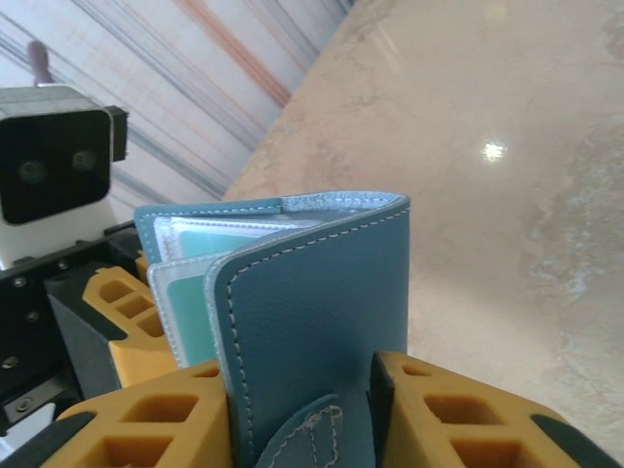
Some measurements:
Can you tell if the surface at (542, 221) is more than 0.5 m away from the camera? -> no
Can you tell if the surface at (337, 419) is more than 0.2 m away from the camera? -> no
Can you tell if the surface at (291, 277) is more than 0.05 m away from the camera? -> yes
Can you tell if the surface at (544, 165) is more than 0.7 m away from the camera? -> no
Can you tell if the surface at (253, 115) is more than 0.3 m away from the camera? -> yes
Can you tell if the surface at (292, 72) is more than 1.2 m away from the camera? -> no
